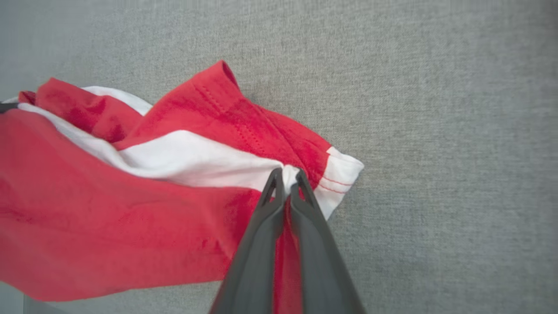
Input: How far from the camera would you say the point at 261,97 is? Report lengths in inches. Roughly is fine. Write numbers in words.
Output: five inches
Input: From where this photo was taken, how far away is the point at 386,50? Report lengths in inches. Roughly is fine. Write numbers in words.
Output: five inches
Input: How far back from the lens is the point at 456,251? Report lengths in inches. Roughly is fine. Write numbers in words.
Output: four inches
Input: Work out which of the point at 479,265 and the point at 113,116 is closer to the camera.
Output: the point at 479,265
